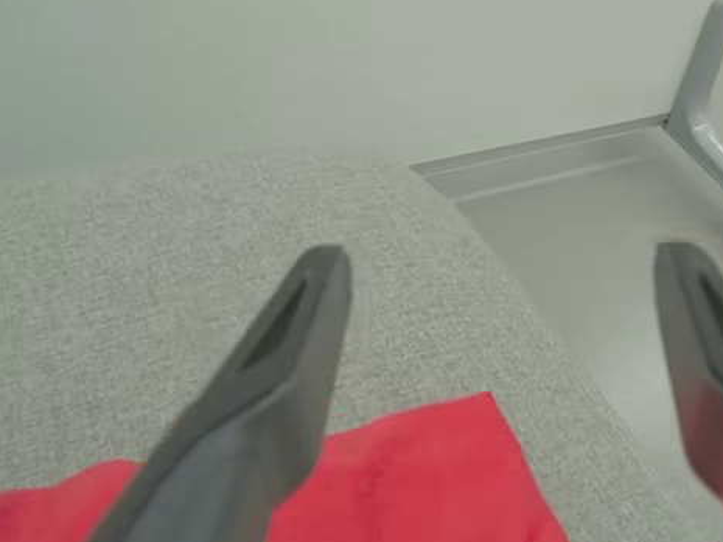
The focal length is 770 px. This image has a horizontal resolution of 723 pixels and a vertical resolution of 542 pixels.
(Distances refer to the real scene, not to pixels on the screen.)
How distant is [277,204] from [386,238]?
49 millimetres

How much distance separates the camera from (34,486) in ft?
0.772

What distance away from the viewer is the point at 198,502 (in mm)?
74

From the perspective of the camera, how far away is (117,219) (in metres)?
0.318

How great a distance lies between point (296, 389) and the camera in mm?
87

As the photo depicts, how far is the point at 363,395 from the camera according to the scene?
26.2 centimetres

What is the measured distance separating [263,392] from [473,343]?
205 mm

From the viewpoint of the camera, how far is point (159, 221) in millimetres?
318

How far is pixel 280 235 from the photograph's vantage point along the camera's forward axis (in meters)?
0.318

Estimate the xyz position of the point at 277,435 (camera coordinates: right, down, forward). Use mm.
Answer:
(-9, 17, 86)

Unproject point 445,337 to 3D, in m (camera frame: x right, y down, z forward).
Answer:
(0.031, 0.024, 0.284)

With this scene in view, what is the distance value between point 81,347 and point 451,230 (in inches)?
5.90

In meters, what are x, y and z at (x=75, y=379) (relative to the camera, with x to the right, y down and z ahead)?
(-0.090, 0.034, 0.262)

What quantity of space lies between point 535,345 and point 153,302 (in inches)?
5.50

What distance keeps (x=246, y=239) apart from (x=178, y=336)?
0.178 feet

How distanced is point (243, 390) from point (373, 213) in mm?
251

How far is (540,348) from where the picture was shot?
0.934 ft

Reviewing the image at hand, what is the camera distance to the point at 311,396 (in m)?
0.091
